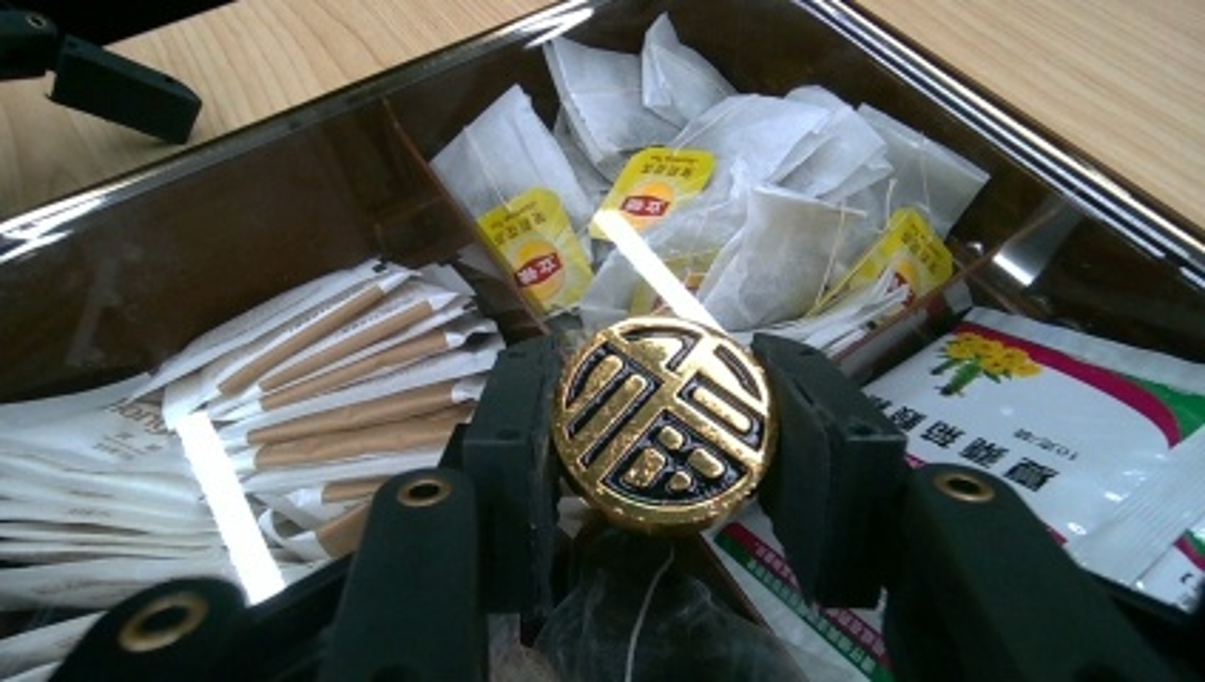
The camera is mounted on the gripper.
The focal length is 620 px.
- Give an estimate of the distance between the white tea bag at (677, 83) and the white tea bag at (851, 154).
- 2.2 inches
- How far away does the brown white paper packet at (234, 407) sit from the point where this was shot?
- 5.3 inches
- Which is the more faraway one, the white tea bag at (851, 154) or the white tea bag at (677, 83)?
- The white tea bag at (677, 83)
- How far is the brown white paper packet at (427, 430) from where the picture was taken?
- 5.0 inches
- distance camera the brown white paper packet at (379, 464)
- 4.7 inches
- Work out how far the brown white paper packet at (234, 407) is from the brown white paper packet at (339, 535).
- 1.9 inches
